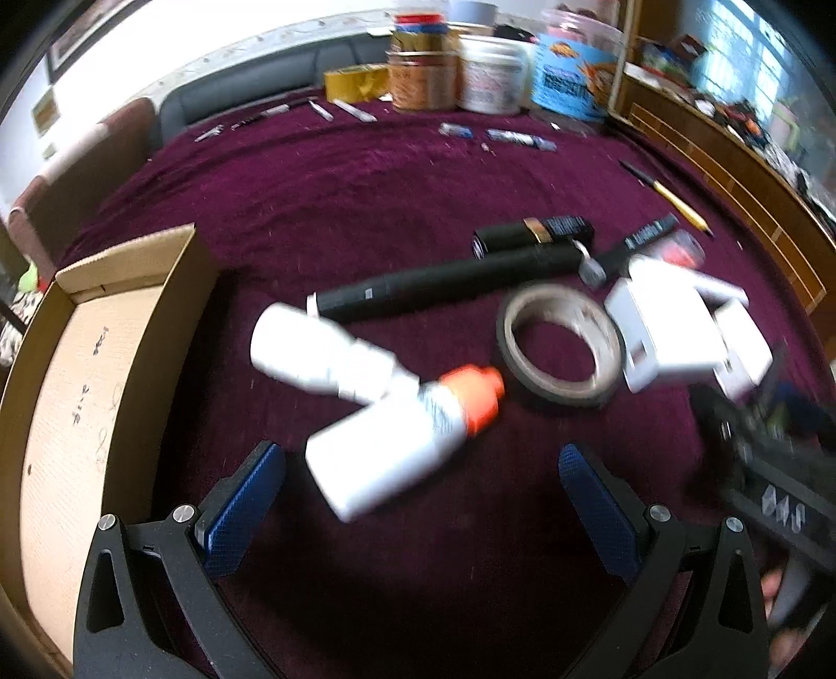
The maroon cloth at x=477, y=574 is how far from the camera?
Roughly 88 mm from the viewpoint.
Between the tape roll at x=549, y=303 and the small white bottle at x=379, y=451, which is nearer the lens?
It looks like the small white bottle is nearer.
Checking: how far is the small white bottle at x=379, y=451 from the maroon cloth at x=477, y=574?
Approximately 56 mm.
To grasp the small white bottle at x=379, y=451, what opening width is needed?
Maybe 27 mm.
